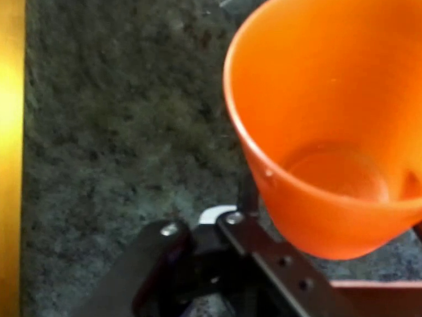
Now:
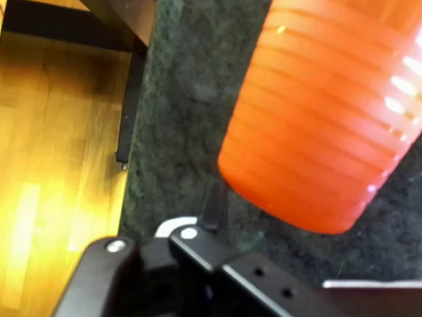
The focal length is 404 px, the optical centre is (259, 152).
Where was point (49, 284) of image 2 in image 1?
[11, 166]
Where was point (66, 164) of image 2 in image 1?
[9, 44]
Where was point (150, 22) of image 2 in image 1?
out of view
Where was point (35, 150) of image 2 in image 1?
out of view
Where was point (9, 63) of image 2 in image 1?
out of view
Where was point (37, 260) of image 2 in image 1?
out of view
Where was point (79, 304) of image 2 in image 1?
on the gripper
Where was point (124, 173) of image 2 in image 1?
hidden
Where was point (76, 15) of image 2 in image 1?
out of view
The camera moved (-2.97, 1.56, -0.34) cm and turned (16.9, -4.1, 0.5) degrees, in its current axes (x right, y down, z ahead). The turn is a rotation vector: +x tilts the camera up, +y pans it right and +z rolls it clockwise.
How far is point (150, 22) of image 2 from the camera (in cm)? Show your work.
Same point in image 1: out of view, so can't triangulate
Depth ≈ 86.2 cm
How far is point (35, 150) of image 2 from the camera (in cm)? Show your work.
Same point in image 1: out of view, so can't triangulate
Depth ≈ 111.8 cm
